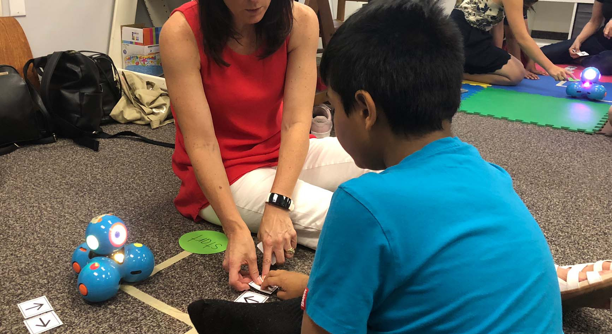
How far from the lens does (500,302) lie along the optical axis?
20.5 inches

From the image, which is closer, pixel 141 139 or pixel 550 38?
pixel 141 139

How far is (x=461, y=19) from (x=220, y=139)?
7.23 ft

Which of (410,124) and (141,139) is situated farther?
(141,139)

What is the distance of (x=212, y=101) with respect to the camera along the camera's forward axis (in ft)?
3.90

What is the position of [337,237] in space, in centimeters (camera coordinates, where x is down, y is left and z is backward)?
(8, -4, -54)

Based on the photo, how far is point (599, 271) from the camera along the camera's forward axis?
92 cm

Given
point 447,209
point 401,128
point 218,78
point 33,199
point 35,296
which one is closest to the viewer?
point 447,209

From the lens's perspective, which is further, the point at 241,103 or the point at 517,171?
the point at 517,171

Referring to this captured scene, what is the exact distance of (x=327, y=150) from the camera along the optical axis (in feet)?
4.40

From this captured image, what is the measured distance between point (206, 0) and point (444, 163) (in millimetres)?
724

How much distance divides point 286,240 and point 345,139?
0.45m

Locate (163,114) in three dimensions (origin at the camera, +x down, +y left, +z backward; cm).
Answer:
(-23, 62, -213)

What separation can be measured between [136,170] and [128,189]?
0.17 metres

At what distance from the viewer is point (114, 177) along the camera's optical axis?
62.3 inches

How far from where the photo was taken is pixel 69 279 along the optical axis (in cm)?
104

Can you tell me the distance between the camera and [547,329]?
1.82 feet

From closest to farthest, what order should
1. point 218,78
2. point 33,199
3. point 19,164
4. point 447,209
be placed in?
point 447,209 → point 218,78 → point 33,199 → point 19,164

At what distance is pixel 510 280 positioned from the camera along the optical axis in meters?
0.52

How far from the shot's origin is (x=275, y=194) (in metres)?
1.10

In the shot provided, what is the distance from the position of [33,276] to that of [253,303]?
1.66 feet

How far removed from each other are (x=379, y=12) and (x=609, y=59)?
344 centimetres

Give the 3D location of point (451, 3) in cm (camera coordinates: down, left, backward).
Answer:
(-134, -119, -400)
